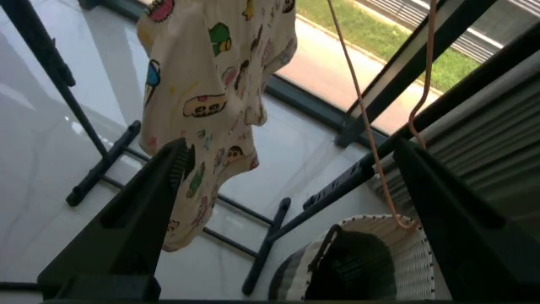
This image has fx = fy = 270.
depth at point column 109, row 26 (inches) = 49.1
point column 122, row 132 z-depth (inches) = 43.9
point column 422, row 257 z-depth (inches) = 29.7
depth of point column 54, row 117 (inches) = 42.8
